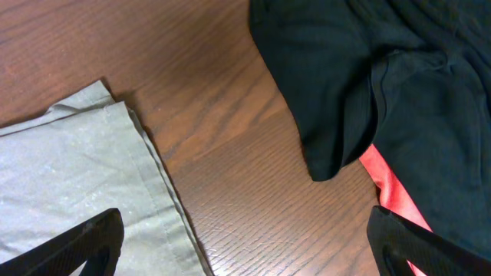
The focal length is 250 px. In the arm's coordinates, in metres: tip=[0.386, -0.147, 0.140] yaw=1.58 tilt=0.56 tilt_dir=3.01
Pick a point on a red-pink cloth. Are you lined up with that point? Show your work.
Red-pink cloth: at (396, 200)
Going straight down, the gripper lands at: (231, 191)
Error right in the picture ≈ 0.166 m
Error up in the picture ≈ -0.010 m
Picture right, in the arm's axes = (cos(yaw), sin(yaw)) = (cos(1.58), sin(1.58)) = (-0.009, 1.000)
Picture up, in the arm's axes = (-sin(yaw), cos(yaw)) = (-1.000, -0.009)
Move = error right × picture right + error up × picture up = 0.166 × (-0.009, 1.000) + (-0.010) × (-1.000, -0.009) = (0.009, 0.166) m
New position = tip + move = (0.386, -0.147) + (0.009, 0.166) = (0.395, 0.019) m
Length of the move = √(0.009² + 0.166²) = 0.166 m
Lined up (within 0.02 m)? 0.166 ≥ 0.02, so no
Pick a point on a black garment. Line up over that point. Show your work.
Black garment: at (379, 62)
Going straight down, the gripper lands at: (231, 191)
Error right in the picture ≈ 0.139 m
Error up in the picture ≈ 0.124 m
Picture right, in the arm's axes = (cos(yaw), sin(yaw)) = (cos(1.58), sin(1.58)) = (-0.009, 1.000)
Picture up, in the arm's axes = (-sin(yaw), cos(yaw)) = (-1.000, -0.009)
Move = error right × picture right + error up × picture up = 0.139 × (-0.009, 1.000) + 0.124 × (-1.000, -0.009) = (-0.125, 0.138) m
New position = tip + move = (0.386, -0.147) + (-0.125, 0.138) = (0.261, -0.009) m
Length of the move = √((-0.125)² + 0.138²) = 0.186 m
Lined up to begin with (within 0.02 m)? 0.186 ≥ 0.02, so no
